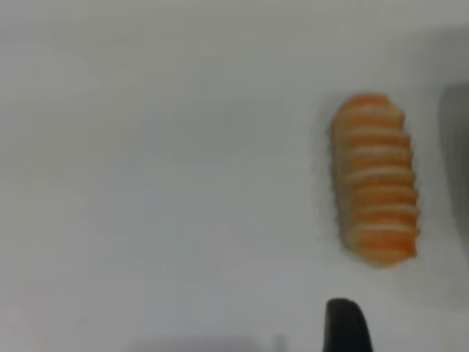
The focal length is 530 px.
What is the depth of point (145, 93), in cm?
47.6
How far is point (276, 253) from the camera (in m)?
0.44
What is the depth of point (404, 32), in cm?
51.6
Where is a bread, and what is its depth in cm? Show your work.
Location: (377, 195)
Opposite edges: (363, 94), (385, 265)
Span in the image = √((385 − 363)² + (265 − 94)²) = 172 px
Actual span ≈ 14.9 cm
Depth = focal length × actual span / span in the image = 530 × 14.9 / 172 = 45.9 cm
